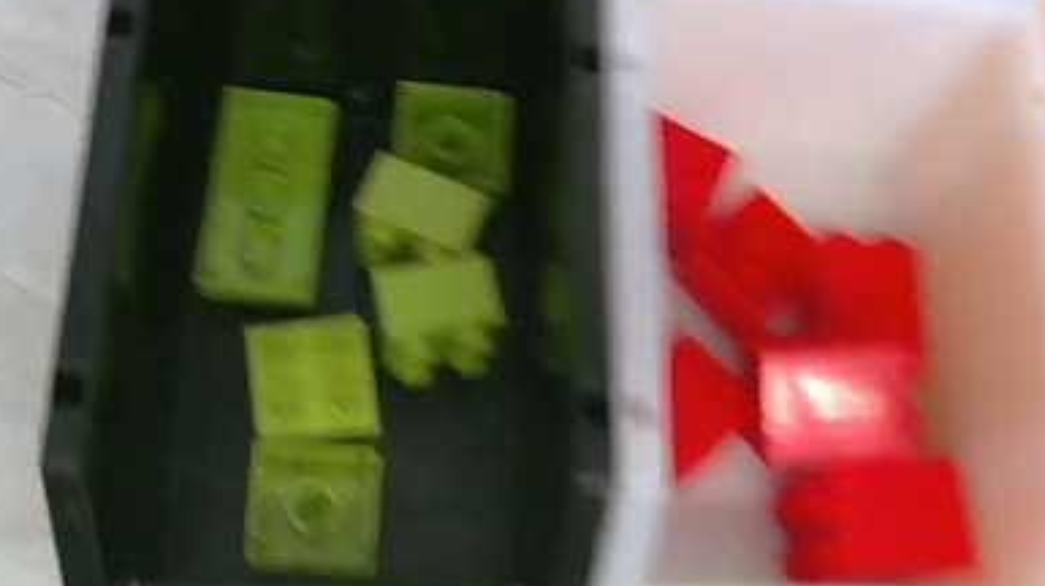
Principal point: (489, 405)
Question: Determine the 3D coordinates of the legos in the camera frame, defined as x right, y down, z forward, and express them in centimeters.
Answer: (-4.8, -0.8, 28.8)

